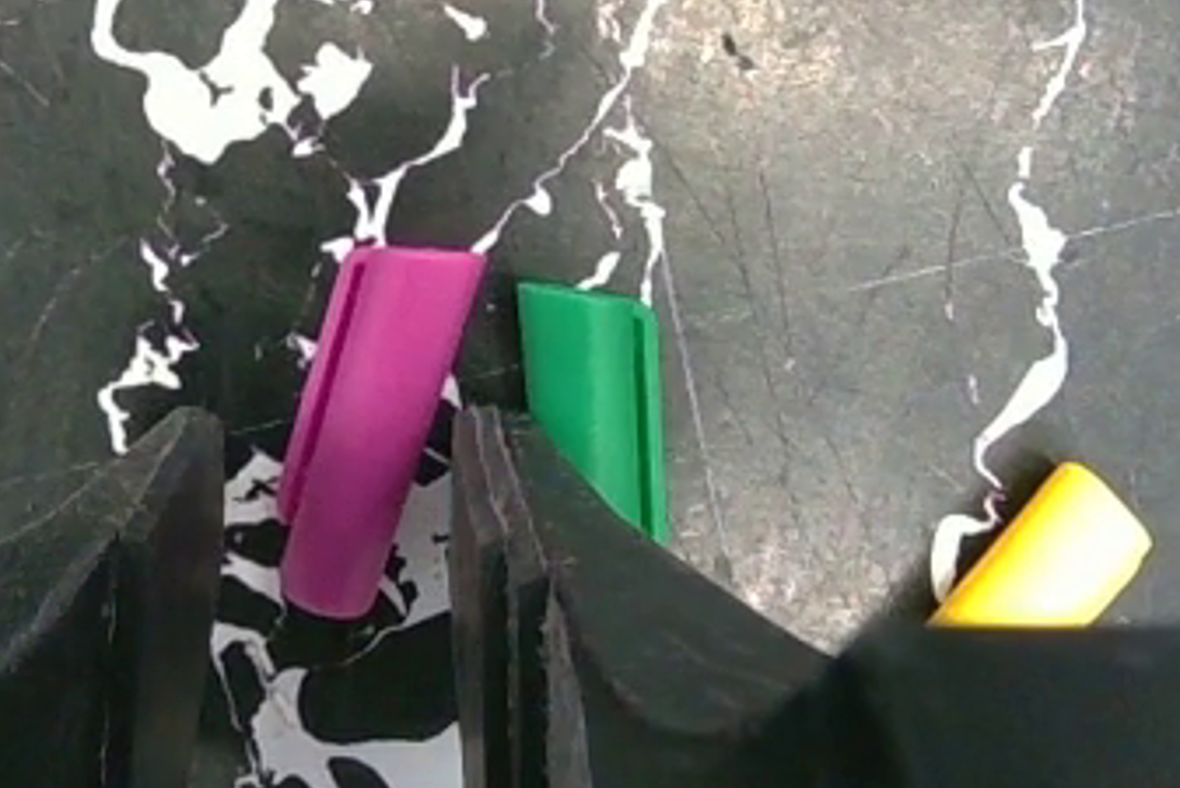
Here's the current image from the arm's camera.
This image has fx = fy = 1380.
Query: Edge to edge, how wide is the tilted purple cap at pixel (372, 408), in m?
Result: Approx. 0.015 m.
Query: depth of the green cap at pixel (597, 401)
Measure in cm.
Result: Approx. 14.2 cm.
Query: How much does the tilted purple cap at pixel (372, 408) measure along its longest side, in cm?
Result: Approx. 4.1 cm.
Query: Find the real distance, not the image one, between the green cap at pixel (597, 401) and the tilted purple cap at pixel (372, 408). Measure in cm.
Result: Approx. 2.3 cm.
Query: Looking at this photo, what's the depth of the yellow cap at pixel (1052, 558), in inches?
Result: Approx. 5.6 in.
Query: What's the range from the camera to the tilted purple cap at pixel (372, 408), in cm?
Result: Approx. 14.5 cm.
